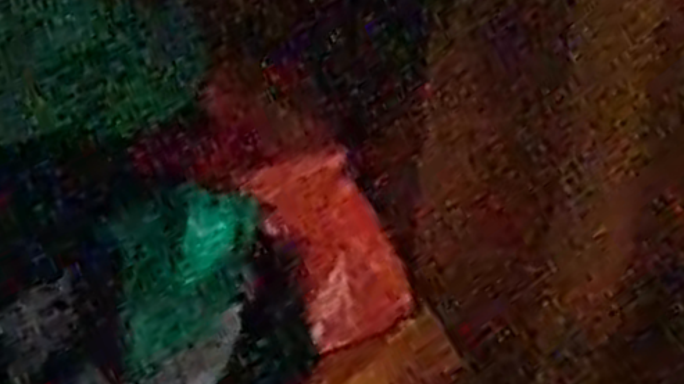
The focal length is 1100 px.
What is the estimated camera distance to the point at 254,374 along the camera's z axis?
2.211ft

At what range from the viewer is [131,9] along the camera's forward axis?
2.217 ft

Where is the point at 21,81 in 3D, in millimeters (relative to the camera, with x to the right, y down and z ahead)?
(-201, -69, 691)

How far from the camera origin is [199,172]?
692 mm

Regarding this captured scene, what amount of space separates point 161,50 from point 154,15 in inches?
0.86

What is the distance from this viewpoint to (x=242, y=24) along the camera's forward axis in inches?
25.91

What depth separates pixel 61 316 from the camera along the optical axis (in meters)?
0.555

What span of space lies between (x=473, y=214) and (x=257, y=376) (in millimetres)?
166

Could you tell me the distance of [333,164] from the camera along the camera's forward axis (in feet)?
2.188

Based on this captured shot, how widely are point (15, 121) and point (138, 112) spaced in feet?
0.256

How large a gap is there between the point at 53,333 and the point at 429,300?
23.6 centimetres

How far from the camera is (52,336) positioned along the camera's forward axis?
554 millimetres

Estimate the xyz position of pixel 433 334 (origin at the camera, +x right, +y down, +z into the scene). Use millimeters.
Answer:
(56, 87, 671)

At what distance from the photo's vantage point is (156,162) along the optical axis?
698 millimetres

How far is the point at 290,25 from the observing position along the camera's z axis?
64.8cm

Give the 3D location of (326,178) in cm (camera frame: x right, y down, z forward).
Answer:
(-0.9, -0.8, 66.7)

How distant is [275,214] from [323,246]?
0.116ft

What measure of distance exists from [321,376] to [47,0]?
286 mm
